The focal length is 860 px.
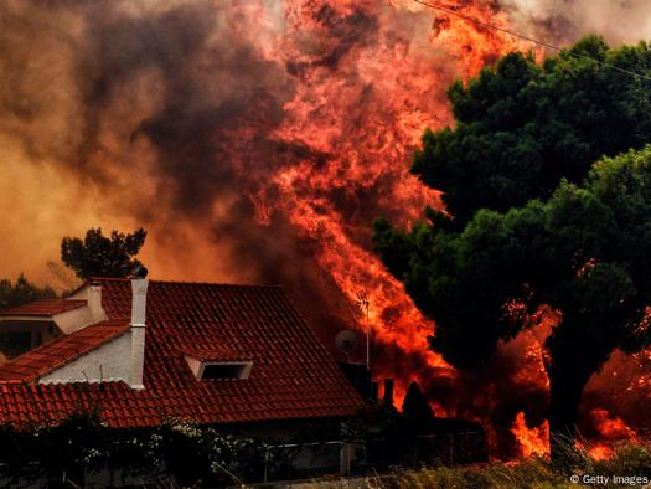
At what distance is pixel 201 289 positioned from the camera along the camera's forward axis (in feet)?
107

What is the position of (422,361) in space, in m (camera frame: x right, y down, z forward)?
(4.45, 5.40, 39.78)

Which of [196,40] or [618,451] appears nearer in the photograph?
[618,451]

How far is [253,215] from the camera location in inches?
1986

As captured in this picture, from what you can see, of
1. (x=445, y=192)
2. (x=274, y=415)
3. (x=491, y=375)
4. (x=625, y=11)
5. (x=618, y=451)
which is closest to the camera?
(x=618, y=451)

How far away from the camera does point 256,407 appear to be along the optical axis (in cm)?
2685

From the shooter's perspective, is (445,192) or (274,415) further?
(445,192)

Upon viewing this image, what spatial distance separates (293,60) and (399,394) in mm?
21356

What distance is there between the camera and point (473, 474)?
17.3 meters

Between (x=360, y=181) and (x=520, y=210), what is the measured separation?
18.4 m

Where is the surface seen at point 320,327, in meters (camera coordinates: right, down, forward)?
(-0.27, 4.42, 46.08)

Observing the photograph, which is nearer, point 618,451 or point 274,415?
point 618,451

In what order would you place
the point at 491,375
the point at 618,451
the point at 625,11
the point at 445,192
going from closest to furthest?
the point at 618,451, the point at 445,192, the point at 491,375, the point at 625,11

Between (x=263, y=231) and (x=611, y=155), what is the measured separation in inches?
935

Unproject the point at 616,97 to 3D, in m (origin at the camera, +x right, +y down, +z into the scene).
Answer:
(9.91, -5.00, 29.60)

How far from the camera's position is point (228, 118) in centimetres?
5270

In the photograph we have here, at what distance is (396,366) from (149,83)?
26054 mm

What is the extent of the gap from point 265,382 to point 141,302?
513 cm

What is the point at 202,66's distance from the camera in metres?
54.3

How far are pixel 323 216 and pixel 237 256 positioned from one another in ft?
25.5

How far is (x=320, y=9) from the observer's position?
50.1 meters

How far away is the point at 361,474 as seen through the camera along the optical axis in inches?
1060

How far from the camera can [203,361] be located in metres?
27.2
